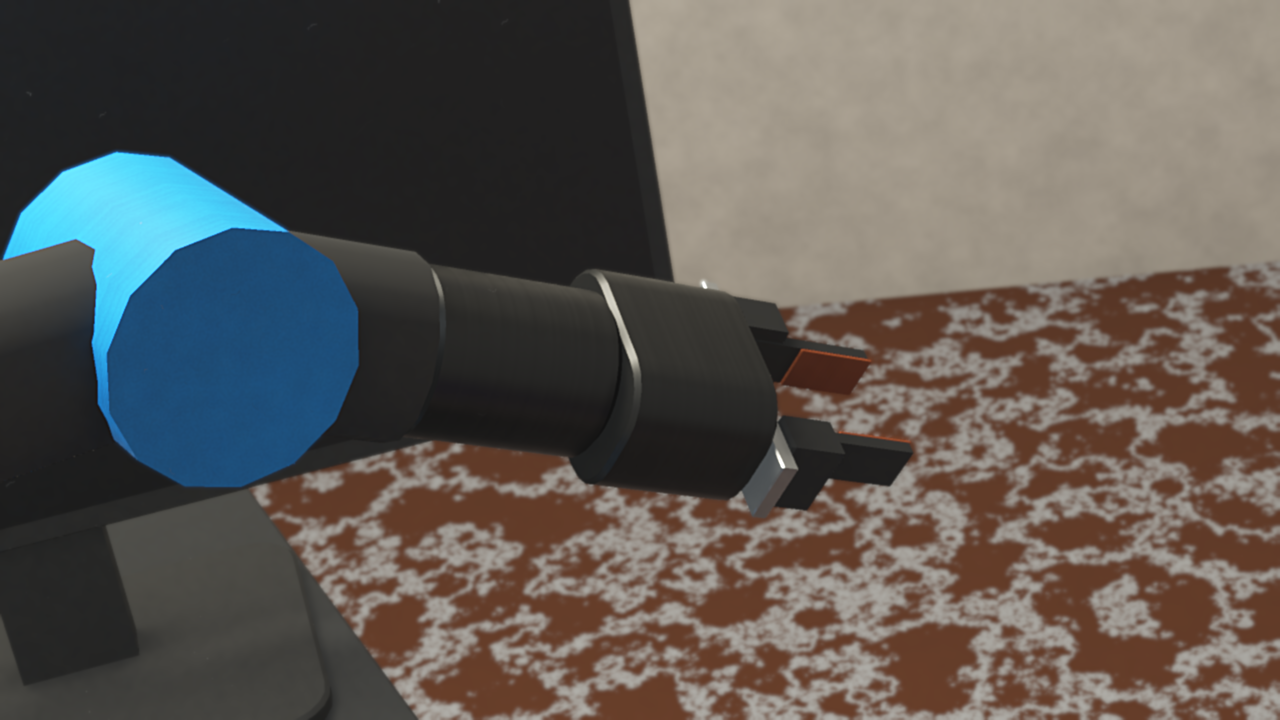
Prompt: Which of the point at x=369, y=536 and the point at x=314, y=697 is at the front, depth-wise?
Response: The point at x=314, y=697 sits closer.

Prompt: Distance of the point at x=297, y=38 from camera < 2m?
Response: yes

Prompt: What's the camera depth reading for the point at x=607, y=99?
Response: Looks like 1.08m.

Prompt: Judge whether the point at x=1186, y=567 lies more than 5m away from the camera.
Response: no

